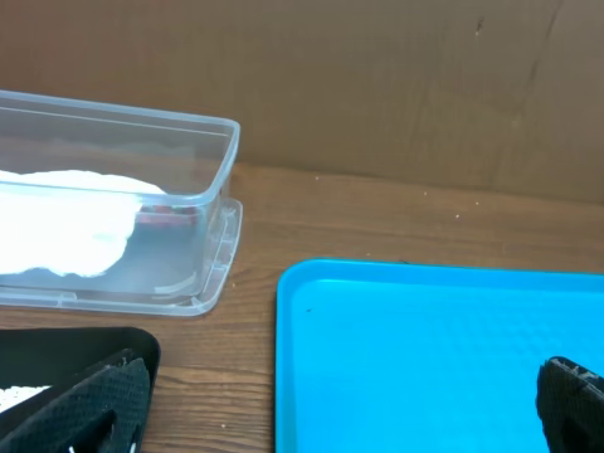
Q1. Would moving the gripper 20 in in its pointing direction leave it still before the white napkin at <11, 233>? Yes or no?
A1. no

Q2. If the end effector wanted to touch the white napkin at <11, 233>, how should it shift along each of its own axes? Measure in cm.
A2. 24.0 left; 6.0 down; 18.9 forward

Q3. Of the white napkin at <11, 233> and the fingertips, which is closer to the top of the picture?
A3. the white napkin at <11, 233>

